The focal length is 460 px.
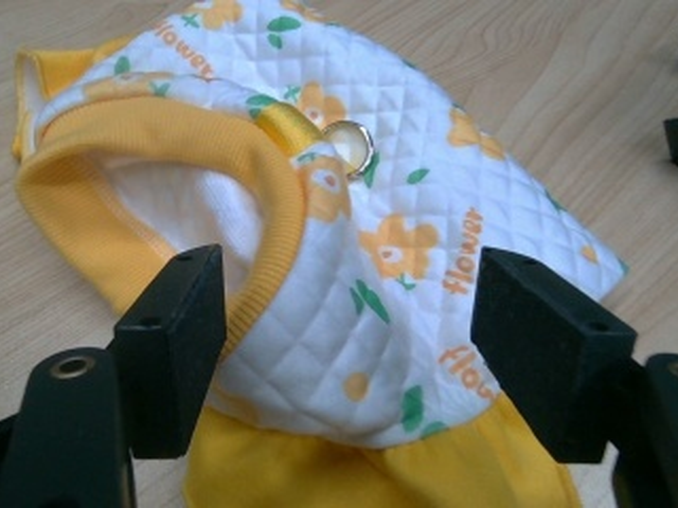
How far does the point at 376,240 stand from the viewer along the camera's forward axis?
164 millimetres

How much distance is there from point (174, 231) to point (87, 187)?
3.2 centimetres

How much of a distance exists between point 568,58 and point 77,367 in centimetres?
27.8

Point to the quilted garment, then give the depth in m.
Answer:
[365,212], 0.172 m

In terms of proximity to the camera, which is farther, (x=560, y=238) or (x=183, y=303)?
(x=560, y=238)

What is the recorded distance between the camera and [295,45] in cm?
18.8

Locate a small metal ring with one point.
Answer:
[348,144]

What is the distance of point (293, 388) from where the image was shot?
0.105 meters

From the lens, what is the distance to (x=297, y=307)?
107 millimetres

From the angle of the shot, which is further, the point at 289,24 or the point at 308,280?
the point at 289,24

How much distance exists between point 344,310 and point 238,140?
2.42 inches

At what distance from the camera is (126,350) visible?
0.065 meters

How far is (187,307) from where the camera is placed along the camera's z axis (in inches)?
2.82

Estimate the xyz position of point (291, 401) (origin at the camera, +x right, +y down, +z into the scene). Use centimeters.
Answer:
(-1.1, 3.4, 10.5)

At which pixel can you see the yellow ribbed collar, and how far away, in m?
[174, 136], 0.139 m

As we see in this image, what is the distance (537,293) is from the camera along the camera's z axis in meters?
0.078

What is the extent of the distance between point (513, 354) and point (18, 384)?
14.4 centimetres

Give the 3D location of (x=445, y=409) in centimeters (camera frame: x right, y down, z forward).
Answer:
(2.7, 4.0, 11.9)

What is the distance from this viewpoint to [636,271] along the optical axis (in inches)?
7.23

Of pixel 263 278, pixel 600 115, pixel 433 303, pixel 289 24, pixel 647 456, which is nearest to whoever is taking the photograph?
pixel 647 456
